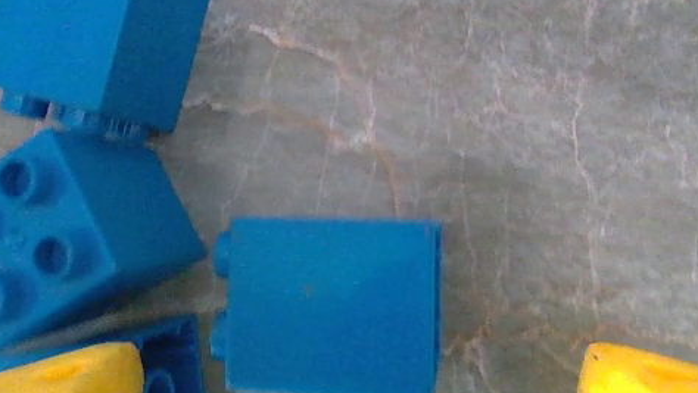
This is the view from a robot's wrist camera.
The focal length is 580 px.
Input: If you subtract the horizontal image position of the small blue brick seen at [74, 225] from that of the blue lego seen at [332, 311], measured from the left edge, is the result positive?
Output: yes
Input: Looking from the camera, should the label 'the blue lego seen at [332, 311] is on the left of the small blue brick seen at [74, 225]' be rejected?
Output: yes
